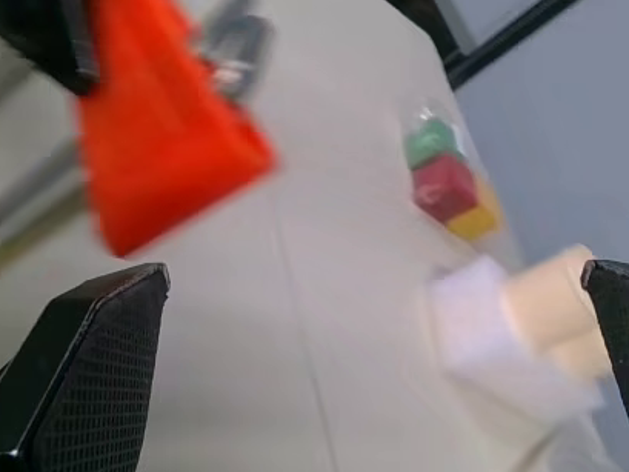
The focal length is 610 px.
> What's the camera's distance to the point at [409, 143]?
roughly 23.3 in
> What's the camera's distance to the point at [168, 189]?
roughly 4.1 in
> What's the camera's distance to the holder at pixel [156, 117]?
roughly 4.1 in
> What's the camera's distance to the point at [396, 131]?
roughly 23.7 in
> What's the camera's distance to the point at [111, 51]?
roughly 4.4 in
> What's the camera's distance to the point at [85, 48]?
roughly 4.4 in
